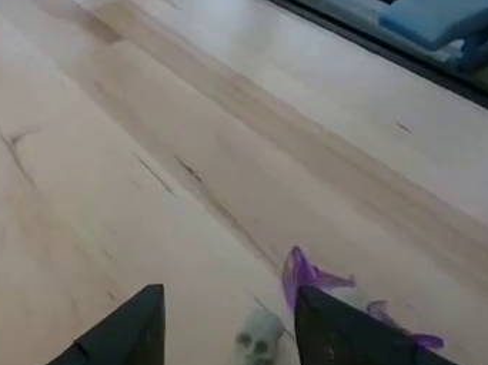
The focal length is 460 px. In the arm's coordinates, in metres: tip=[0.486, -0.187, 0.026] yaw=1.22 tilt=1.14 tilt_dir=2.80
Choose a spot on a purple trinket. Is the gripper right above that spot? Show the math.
Purple trinket: at (317, 274)
Going straight down, the gripper lands at: (228, 357)
Error right in the image ≈ 0.029 m
Error up in the image ≈ 0.026 m
Image right, in the arm's axes = (cos(yaw), sin(yaw)) = (cos(1.22), sin(1.22)) = (0.344, 0.939)
Image up, in the arm's axes = (-sin(yaw), cos(yaw)) = (-0.939, 0.344)
Move = error right × image right + error up × image up = 0.029 × (0.344, 0.939) + 0.026 × (-0.939, 0.344) = (-0.014, 0.036) m
Target = tip + move = (0.486, -0.187) + (-0.014, 0.036) = (0.472, -0.151) m
Length of the move = √((-0.014)² + 0.036²) = 0.039 m
Lined up (within 0.02 m)? 0.039 ≥ 0.02, so no
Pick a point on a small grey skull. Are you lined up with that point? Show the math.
Small grey skull: at (256, 345)
Going straight down, the gripper lands at: (228, 357)
Error right in the image ≈ 0.007 m
Error up in the image ≈ 0.001 m
Image right, in the arm's axes = (cos(yaw), sin(yaw)) = (cos(1.22), sin(1.22)) = (0.344, 0.939)
Image up, in the arm's axes = (-sin(yaw), cos(yaw)) = (-0.939, 0.344)
Move = error right × image right + error up × image up = 0.007 × (0.344, 0.939) + 0.001 × (-0.939, 0.344) = (0.001, 0.007) m
Target = tip + move = (0.486, -0.187) + (0.001, 0.007) = (0.487, -0.180) m
Length of the move = √(0.001² + 0.007²) = 0.007 m
Lined up (within 0.02 m)? 0.007 < 0.02, so yes
